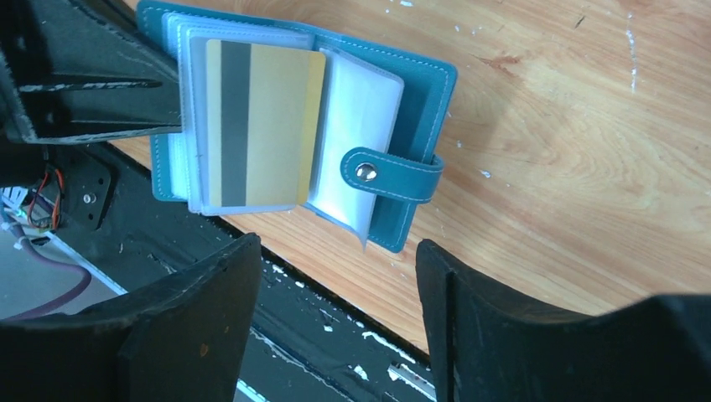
Q1. how far away is the gold credit card at <265, 79> from the card holder at <403, 169>
Tell me briefly.
A1. Somewhere around 7.5 cm.

Q2. The gold credit card — how wide is it in reality? Tell me briefly.
A2. Approximately 5.2 cm.

Q3. Let me know the length of the gold credit card. Tell me briefly.
A3. Around 8.0 cm long.

Q4. For this image, determine the depth of the card holder at <403, 169>. Tell me briefly.
A4. That's 15.5 cm.

